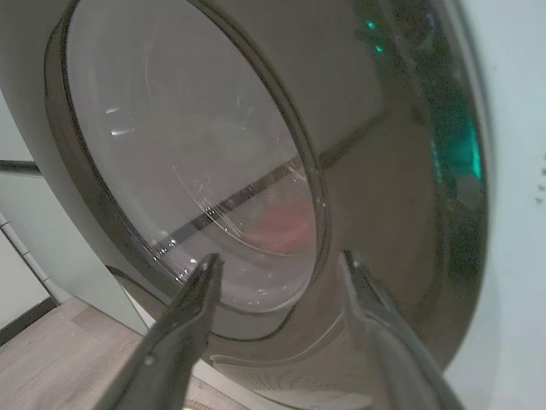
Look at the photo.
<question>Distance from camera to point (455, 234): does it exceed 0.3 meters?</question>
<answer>No.</answer>
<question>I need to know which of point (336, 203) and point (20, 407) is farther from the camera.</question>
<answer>point (20, 407)</answer>
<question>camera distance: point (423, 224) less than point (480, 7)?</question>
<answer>No.</answer>
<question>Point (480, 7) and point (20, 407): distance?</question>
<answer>Straight line: 1.073 meters.</answer>
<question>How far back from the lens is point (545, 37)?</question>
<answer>Roughly 0.109 meters from the viewpoint.</answer>
